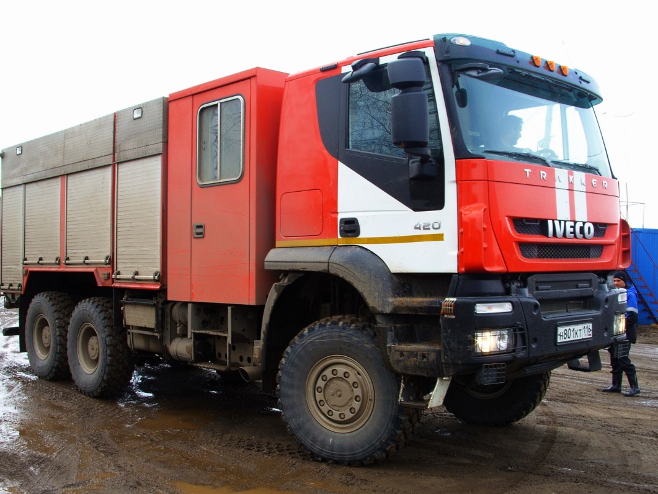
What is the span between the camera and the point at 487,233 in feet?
14.2

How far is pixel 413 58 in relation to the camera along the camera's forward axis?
447 cm

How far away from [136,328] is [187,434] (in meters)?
1.83

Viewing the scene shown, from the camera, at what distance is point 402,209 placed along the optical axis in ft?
15.8

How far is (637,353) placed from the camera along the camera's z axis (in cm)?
1208

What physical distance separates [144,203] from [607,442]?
5.46 metres

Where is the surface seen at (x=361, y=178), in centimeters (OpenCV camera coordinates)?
(26, -56, 506)

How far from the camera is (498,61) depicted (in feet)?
15.5

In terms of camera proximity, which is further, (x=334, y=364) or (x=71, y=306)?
(x=71, y=306)

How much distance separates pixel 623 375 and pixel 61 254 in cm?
871

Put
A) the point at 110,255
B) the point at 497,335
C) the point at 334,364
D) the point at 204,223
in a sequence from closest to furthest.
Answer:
1. the point at 497,335
2. the point at 334,364
3. the point at 204,223
4. the point at 110,255

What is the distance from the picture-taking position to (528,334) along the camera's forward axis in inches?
173

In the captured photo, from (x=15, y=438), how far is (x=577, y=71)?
618 centimetres

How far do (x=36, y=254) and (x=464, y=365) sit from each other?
7185mm

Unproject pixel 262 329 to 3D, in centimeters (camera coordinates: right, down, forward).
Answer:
(-60, 74, 563)

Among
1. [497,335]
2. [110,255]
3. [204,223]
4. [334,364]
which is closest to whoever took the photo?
[497,335]

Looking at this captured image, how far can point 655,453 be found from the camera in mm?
5403

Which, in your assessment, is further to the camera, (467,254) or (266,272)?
(266,272)

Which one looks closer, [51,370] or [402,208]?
[402,208]

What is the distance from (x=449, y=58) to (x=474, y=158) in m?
0.78

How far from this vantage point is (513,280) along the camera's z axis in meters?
4.54

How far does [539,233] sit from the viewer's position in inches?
184

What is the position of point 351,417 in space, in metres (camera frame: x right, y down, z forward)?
(0.18, 1.34, 4.92)
